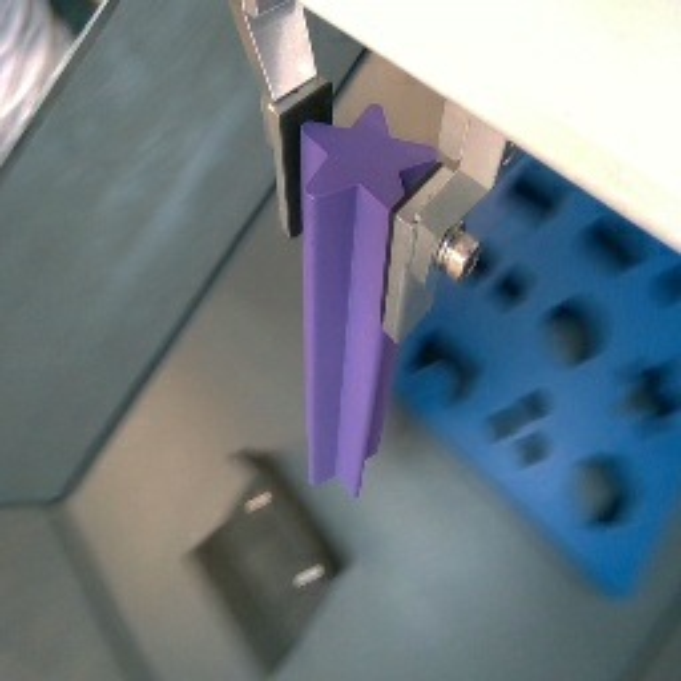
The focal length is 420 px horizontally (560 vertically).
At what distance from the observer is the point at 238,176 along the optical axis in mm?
480

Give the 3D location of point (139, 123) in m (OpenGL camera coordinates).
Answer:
(-0.206, 0.174, -0.440)

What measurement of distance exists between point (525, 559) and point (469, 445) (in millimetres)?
100

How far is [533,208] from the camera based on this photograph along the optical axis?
1.289 ft

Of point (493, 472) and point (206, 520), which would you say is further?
point (206, 520)

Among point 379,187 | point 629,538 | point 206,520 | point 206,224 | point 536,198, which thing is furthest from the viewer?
point 206,224

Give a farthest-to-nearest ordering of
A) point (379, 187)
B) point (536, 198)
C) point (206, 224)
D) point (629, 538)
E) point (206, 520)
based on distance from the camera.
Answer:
1. point (206, 224)
2. point (206, 520)
3. point (536, 198)
4. point (629, 538)
5. point (379, 187)

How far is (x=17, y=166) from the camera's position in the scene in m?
0.416

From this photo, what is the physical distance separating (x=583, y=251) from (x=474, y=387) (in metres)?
0.127

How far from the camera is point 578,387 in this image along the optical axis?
335mm

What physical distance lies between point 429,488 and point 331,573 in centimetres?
11.4

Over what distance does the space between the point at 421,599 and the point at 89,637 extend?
0.351m

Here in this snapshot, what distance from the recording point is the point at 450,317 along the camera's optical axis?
1.217 ft

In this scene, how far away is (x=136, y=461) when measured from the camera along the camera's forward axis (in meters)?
0.484

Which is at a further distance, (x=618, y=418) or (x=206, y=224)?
(x=206, y=224)

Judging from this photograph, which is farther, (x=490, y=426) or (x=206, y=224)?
(x=206, y=224)

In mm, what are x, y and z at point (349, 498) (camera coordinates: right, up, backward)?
(17, -119, -415)

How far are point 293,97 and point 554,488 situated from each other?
30.9cm

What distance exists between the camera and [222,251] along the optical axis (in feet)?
1.615

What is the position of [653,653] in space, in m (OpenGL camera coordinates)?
(0.258, -0.189, -0.332)

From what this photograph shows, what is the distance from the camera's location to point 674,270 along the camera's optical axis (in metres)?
0.336

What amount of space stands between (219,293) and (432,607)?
34.0 centimetres

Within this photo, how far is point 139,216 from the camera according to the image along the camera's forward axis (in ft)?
1.501
